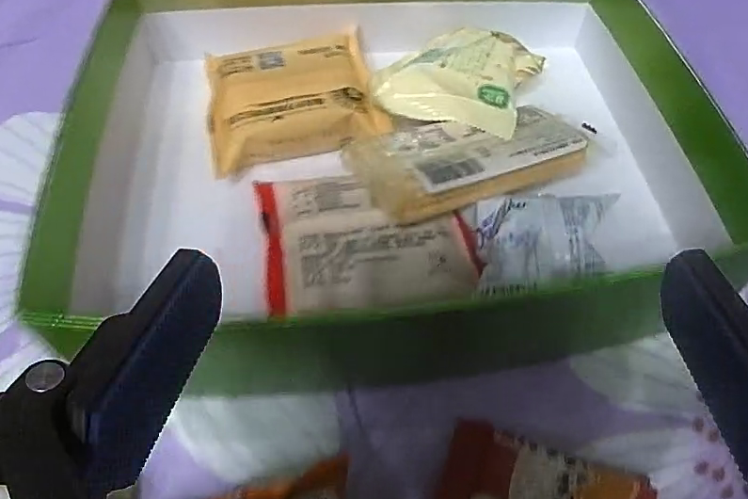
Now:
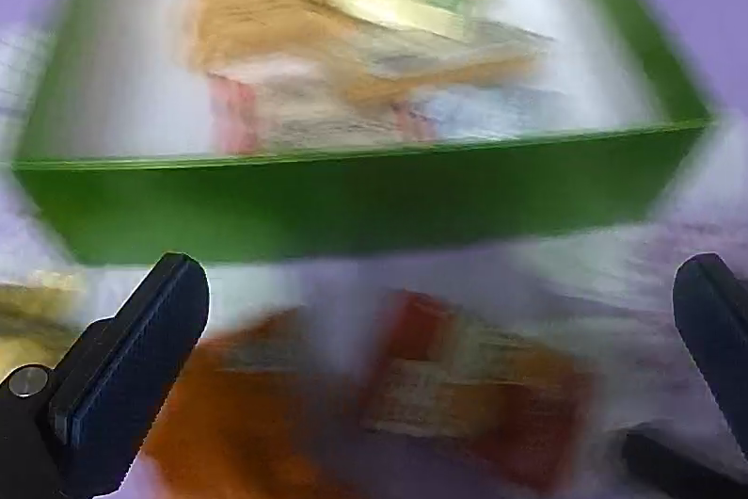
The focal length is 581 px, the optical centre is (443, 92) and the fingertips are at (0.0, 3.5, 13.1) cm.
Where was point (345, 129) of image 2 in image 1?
[390, 247]
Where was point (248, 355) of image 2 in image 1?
out of view
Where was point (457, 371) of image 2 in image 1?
out of view
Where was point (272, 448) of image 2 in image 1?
out of view
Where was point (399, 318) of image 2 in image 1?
[461, 448]
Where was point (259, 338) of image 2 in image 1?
[315, 491]
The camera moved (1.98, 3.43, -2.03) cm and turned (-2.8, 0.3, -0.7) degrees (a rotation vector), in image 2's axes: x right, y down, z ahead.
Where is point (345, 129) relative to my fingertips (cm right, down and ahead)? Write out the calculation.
Same point in image 1: (390, 247)
Lens distortion: small
Without the rotation = (390, 247) rotated by (2.8, -0.3, 0.7) degrees = (386, 216)
Shift in y = 216 - 129 = 87 px
Pixels from centre = 216 - 92 = 124 px
Depth = (focal length * move down - pixels from centre * move ahead) / shift = (581 * 3.43 - 124 * (-2.03)) / 87 = (1992.83 - (-251.72)) / 87 = 2244.55 / 87 = 25.8 cm
Right of the camera = (x - centre x) * depth / focal length = (345 - 443) * 25.8 / 581 = -4.4 cm
Down from the camera = (y - centre y) * depth / focal length = (129 - 92) * 25.8 / 581 = 1.6 cm
Offset = (right, down, depth) - fingertips = (-4.4, 1.6, 25.8) - (0.0, 3.5, 13.1) = (-4.4, -1.9, 12.7) cm
Between the fingers? no
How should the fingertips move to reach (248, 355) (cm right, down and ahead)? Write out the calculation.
Same point in image 1: out of view, so can't triangulate
Depth by eye: about 16.8 cm
Right of the camera: about -6.3 cm
Down from the camera: about 8.6 cm
Offset = (right, down, depth) - fingertips = (-6.3, 8.6, 16.8) - (0.0, 3.5, 13.1) = (-6.3, 5.1, 3.7) cm
Between the fingers? no
